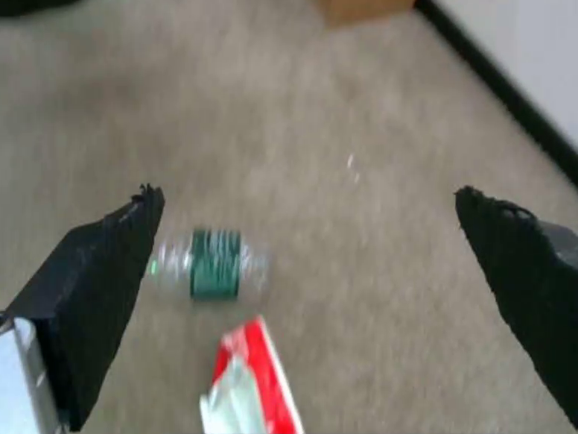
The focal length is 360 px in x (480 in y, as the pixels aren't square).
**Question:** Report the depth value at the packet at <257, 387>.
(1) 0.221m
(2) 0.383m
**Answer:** (2) 0.383m

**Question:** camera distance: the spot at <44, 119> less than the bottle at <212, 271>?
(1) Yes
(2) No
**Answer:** (2) No

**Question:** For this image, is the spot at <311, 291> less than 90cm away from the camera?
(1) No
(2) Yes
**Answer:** (2) Yes

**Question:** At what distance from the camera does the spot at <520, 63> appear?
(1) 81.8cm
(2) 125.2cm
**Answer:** (1) 81.8cm

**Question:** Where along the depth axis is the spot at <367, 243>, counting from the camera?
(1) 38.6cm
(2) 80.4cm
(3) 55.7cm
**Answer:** (3) 55.7cm

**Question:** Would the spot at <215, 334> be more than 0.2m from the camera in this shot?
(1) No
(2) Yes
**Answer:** (2) Yes

